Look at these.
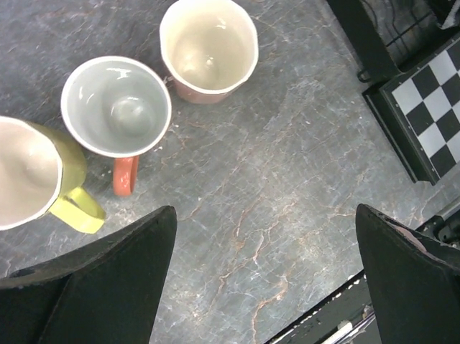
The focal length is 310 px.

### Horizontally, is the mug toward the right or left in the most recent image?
left

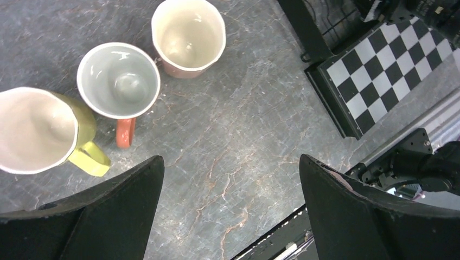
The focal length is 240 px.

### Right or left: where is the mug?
left

